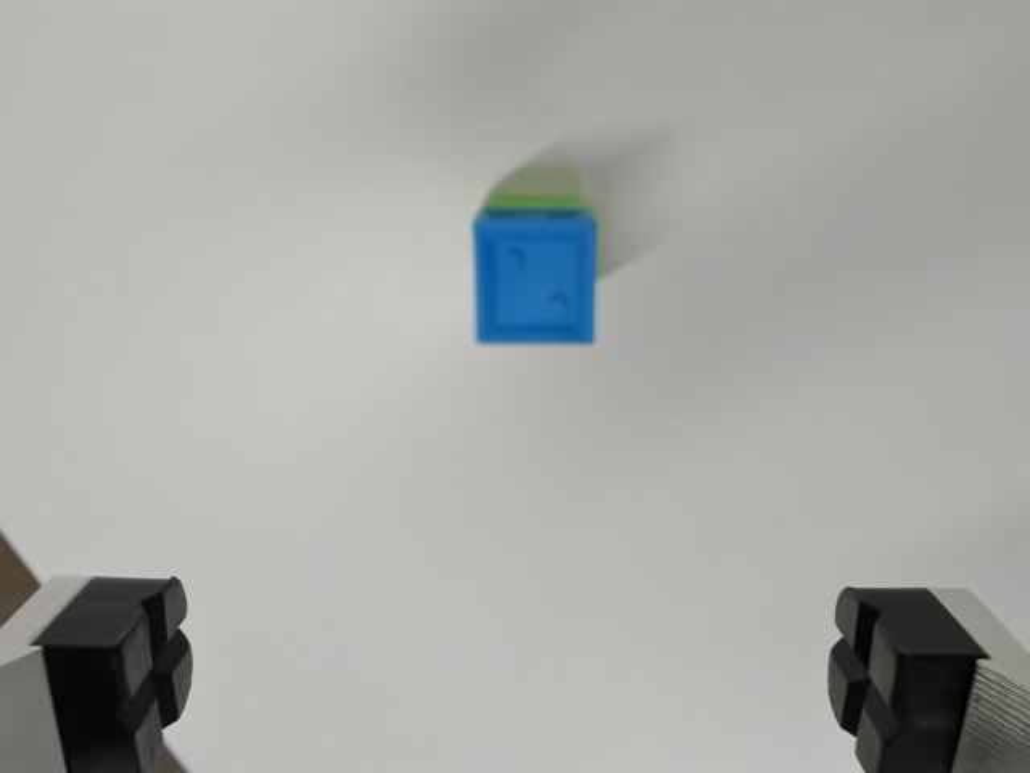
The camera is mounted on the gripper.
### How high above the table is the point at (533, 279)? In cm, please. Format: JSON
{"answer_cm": 10.3}

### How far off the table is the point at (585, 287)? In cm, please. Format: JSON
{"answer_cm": 10.4}

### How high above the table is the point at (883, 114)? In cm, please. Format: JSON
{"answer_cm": 0.0}

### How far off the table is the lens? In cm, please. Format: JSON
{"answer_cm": 46.0}

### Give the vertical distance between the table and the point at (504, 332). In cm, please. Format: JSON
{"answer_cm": 10.5}

